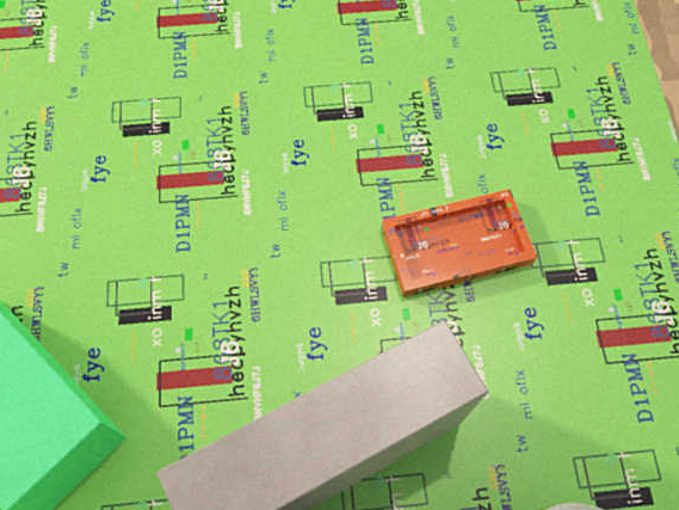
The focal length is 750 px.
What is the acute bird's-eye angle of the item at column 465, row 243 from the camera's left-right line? about 15°
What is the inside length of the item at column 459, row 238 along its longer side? about 87 millimetres
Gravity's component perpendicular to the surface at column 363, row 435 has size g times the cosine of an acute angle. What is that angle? about 0°
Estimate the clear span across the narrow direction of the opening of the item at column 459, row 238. about 44 millimetres
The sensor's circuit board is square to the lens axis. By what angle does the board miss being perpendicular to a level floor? about 68°
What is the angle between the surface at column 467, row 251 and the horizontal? about 0°
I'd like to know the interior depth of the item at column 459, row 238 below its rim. about 8 millimetres
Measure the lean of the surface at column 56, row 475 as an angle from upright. about 0°
